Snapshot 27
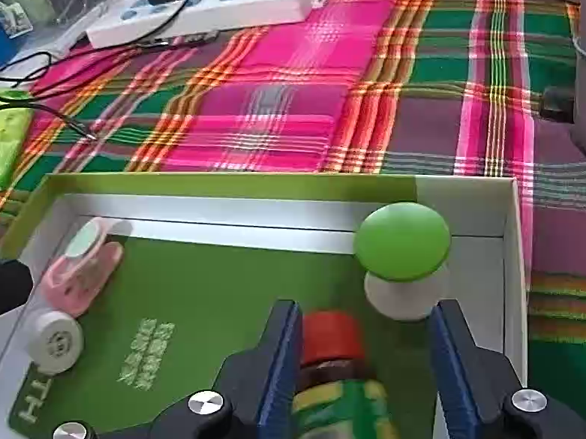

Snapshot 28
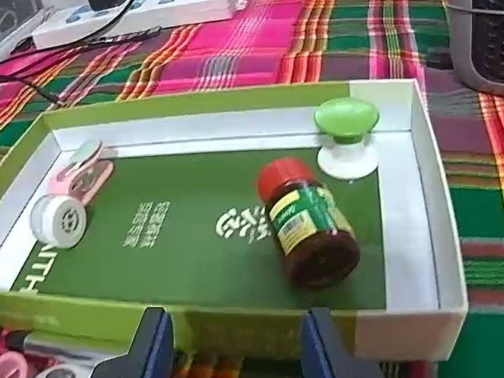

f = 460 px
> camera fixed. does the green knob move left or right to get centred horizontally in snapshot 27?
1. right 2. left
2
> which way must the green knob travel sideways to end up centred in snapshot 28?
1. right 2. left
2
